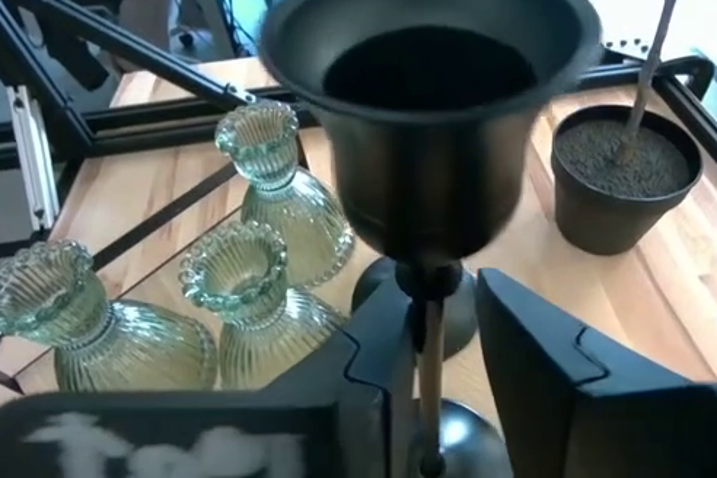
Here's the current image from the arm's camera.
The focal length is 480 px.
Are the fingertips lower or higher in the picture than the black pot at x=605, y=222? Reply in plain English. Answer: In the picture, the fingertips appear lower than the black pot at x=605, y=222.
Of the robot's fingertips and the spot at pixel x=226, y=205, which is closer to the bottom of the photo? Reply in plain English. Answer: The robot's fingertips are closer to the bottom edge than the spot at pixel x=226, y=205.
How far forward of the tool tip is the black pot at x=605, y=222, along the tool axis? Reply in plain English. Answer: The approach-axis offset between the TCP and the black pot at x=605, y=222 is 27.9 cm.
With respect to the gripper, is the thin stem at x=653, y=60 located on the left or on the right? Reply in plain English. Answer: Relative to the gripper, the thin stem at x=653, y=60 is on the right.
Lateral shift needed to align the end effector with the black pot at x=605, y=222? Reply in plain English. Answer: Laterally, the black pot at x=605, y=222 lies away from the gripper tips by 15.3 cm to the right.
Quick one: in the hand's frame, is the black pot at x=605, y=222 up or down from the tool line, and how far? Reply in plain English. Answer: The TCP, moving up or down in gripper coordinates to center on the black pot at x=605, y=222, needs to go 9.3 cm down.
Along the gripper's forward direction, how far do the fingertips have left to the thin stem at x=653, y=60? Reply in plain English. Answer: Measured along the approach axis, the fingertips are short of the thin stem at x=653, y=60 by 26.6 cm.
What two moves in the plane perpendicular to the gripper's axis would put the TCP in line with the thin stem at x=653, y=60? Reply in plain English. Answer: To line the gripper up with the thin stem at x=653, y=60 in its own frame, it should move 16.5 cm to the right and 3.8 cm up.
